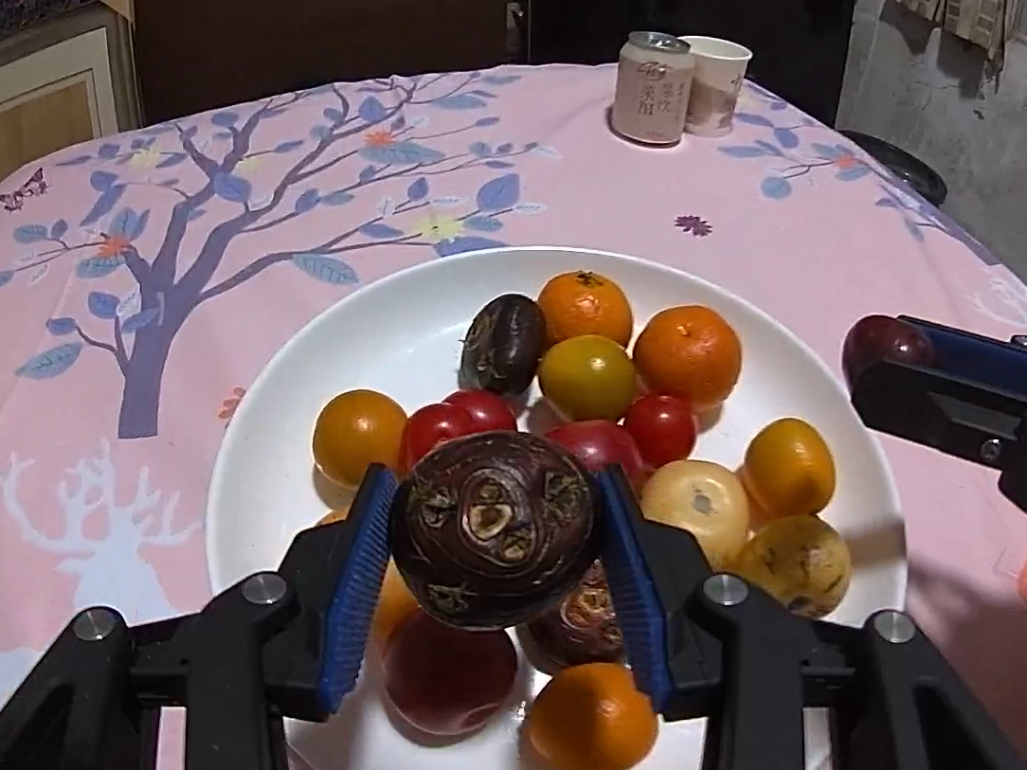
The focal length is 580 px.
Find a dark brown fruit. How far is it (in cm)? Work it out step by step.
Pixel: (493, 534)
Edge pixels: (389, 538), (592, 522)
Span in the image = sqrt((592 - 389)^2 + (538 - 522)^2) = 204 px
Actual span: about 3.9 cm
Distance = focal length * actual span / span in the image = 580 * 3.9 / 204 = 11.1 cm
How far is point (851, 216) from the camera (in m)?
0.40
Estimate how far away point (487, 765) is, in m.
0.14
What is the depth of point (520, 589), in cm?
10.0
